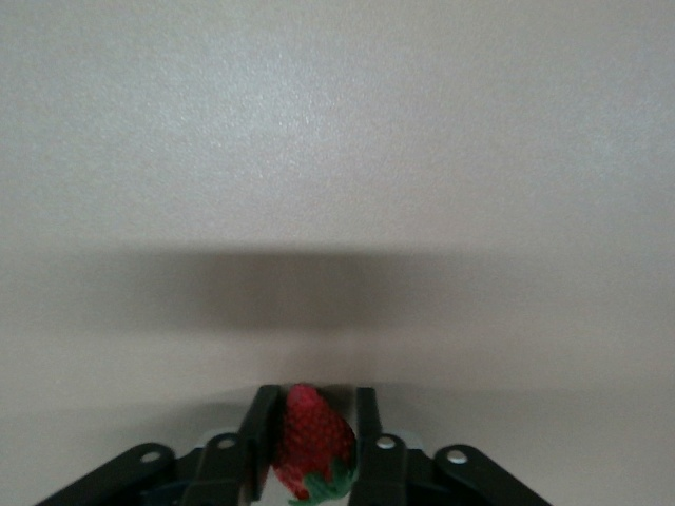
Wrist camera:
Question: Distance of the gripped strawberry @ <311, 436> from the lens?
(a) 0.27 m
(b) 0.13 m
Answer: b

Question: Identify whichever of the surface at <93, 286> and the surface at <625, 161> lies farther from the camera.
(a) the surface at <93, 286>
(b) the surface at <625, 161>
Answer: b

Question: Measure the straight-line distance from the gripped strawberry @ <311, 436> to the surface at <93, 286>.
(a) 0.09 m
(b) 0.04 m
Answer: a

Question: What depth does the camera see the surface at <39, 132> at?
(a) 0.03 m
(b) 0.06 m
(c) 0.01 m
(d) 0.13 m
Answer: d

Question: Is the surface at <637, 213> more remote from the camera than the surface at <311, 82>?
(a) Yes
(b) No
Answer: a

Question: Where along the depth axis is the surface at <366, 285>, counting from the camera?
(a) 0.30 m
(b) 0.15 m
(c) 0.07 m
Answer: b

Question: Work out how far the surface at <421, 90> is from the camera's viewpoint.
(a) 0.14 m
(b) 0.10 m
(c) 0.07 m
Answer: a

